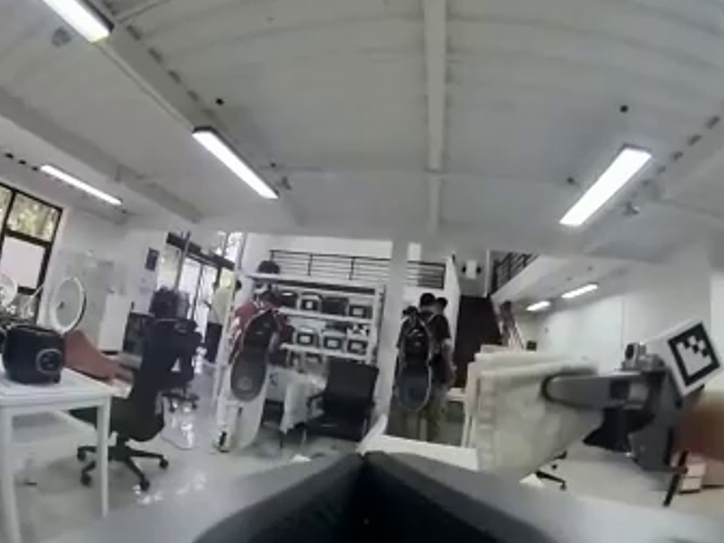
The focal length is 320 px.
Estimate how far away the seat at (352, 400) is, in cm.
298.1
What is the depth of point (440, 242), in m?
4.171
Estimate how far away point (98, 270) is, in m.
4.648
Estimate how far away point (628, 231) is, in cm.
313.2
